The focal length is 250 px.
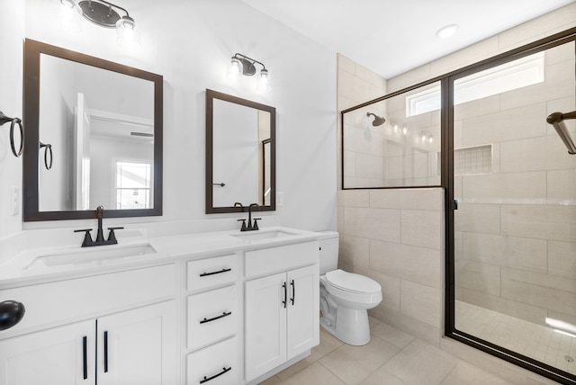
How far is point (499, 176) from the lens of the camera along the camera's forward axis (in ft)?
6.96

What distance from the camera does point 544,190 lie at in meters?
1.94

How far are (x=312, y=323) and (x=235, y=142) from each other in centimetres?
142

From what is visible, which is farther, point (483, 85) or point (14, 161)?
point (483, 85)

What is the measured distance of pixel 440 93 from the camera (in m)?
1.99

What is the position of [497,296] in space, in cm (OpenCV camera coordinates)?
(185, 92, 221)

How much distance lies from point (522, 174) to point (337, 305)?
71.9 inches

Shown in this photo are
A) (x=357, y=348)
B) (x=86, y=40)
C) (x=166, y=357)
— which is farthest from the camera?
(x=357, y=348)

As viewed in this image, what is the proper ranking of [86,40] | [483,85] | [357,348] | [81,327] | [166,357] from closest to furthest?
1. [81,327]
2. [166,357]
3. [86,40]
4. [357,348]
5. [483,85]

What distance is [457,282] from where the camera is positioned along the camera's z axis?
1.99m

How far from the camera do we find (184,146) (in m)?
1.71

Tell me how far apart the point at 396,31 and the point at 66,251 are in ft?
9.93

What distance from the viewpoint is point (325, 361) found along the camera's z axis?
1.71 m

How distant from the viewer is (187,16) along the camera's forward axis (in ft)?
5.73

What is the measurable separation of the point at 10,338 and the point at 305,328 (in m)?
1.38

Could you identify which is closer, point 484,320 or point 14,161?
point 14,161

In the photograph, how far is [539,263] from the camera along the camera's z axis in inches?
79.1

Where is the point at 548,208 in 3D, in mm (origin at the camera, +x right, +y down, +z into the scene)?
(2018, 122, 1936)

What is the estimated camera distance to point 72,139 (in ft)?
4.52

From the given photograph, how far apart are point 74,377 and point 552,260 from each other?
305 centimetres

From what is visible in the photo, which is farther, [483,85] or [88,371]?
[483,85]

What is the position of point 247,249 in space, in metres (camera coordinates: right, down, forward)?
(-0.23, 0.32, 1.38)

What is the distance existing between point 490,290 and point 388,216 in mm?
1124
